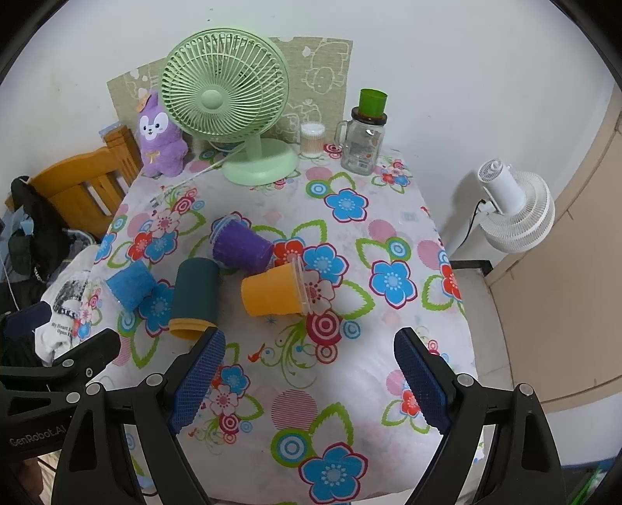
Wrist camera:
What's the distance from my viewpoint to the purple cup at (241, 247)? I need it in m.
0.319
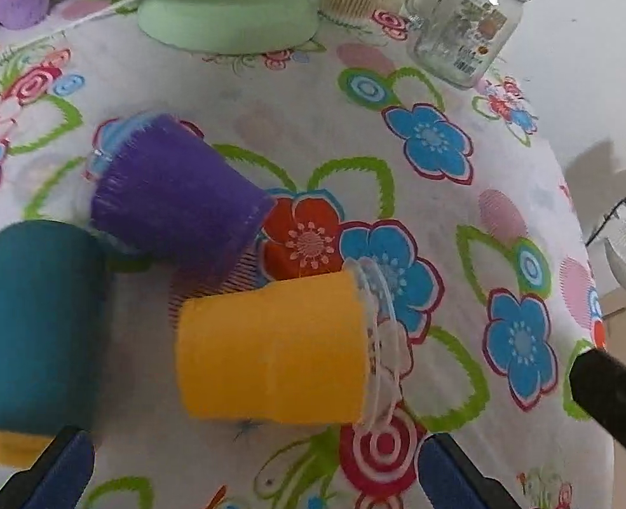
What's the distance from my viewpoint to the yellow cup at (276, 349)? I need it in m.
0.138
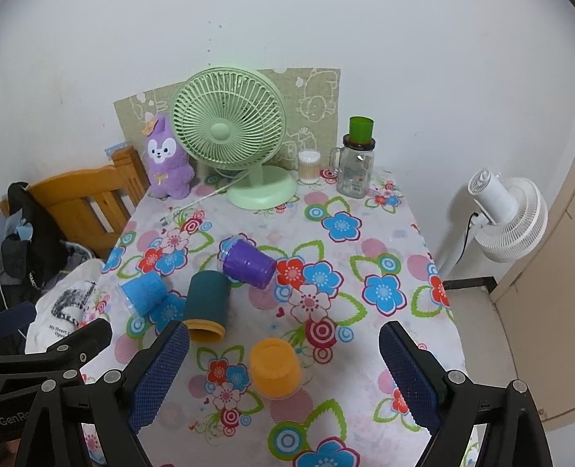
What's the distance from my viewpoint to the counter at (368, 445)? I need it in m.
0.233
